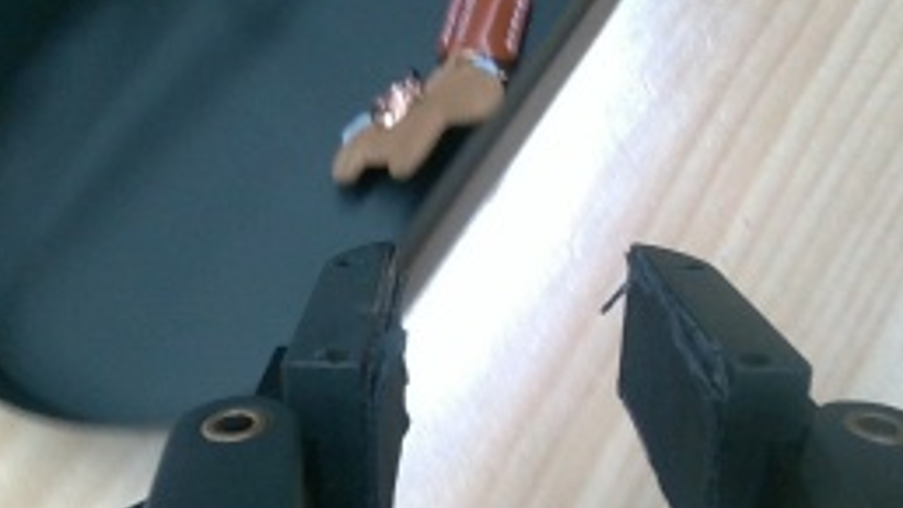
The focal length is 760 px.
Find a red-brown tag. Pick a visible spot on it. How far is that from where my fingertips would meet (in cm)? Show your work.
Where the fingertips would meet: at (533, 332), depth ≈ 11.2 cm
Red-brown tag: at (488, 12), depth ≈ 23.7 cm
Forward = object depth − fingertip depth = 23.7 − 11.2 = 12.5 cm
Right of the fingertips ≈ -0.3 cm
Down from the fingertips ≈ -9.8 cm
Straight-line distance = √(forward² + right² + down²) = √(12.5² + (-0.3)² + (-9.8)²) = 15.9 cm
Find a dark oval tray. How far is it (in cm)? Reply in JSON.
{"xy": [113, 211], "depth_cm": 24.2}
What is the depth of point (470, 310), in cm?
23.0
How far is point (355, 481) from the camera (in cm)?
8.2
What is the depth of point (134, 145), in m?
0.247
